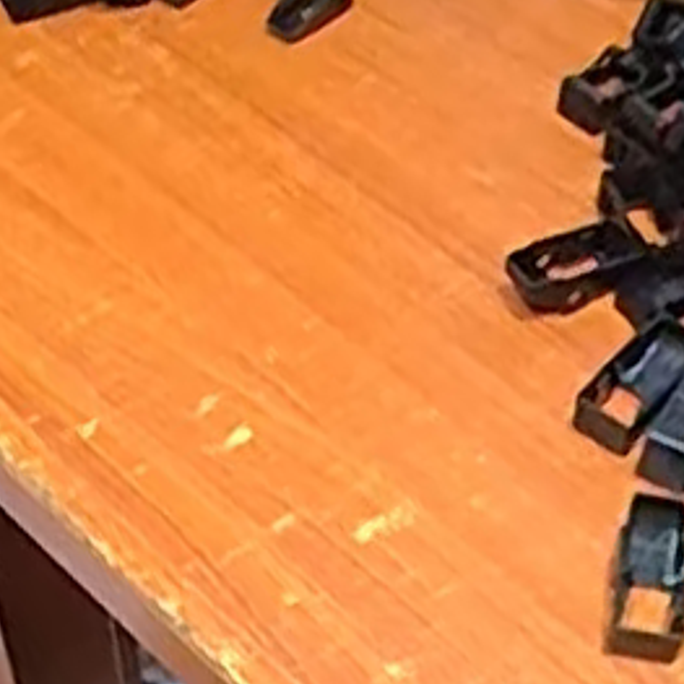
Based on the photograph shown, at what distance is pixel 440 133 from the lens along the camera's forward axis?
0.62 metres

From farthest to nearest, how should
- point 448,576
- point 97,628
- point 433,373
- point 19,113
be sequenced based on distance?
1. point 97,628
2. point 19,113
3. point 433,373
4. point 448,576

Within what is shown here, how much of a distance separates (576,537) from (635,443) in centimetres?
4.1

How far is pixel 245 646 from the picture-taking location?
0.46 m

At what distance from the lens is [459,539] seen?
48.6cm

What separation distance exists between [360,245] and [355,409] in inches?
3.24

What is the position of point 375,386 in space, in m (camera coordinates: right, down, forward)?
(0.012, 0.015, 0.530)

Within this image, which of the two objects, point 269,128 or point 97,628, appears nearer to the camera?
point 269,128

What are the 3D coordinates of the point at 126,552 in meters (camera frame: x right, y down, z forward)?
(-0.067, 0.065, 0.476)

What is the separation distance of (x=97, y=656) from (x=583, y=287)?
0.37m

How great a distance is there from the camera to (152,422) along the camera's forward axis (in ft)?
1.69

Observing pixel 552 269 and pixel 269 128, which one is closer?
pixel 552 269

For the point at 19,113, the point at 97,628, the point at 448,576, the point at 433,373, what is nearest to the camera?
the point at 448,576

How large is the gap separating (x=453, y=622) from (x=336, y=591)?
0.122 feet

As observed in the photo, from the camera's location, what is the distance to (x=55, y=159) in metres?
0.60

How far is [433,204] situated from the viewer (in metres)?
0.60

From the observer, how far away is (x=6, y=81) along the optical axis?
2.062 feet

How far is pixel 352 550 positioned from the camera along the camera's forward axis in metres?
0.48

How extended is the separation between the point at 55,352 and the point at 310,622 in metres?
0.14

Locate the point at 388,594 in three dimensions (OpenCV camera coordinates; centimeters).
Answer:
(1.4, 7.8, 47.1)

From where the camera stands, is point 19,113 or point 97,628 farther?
point 97,628

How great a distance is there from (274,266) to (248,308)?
0.02 meters

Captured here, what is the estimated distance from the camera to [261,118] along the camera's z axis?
0.62 m
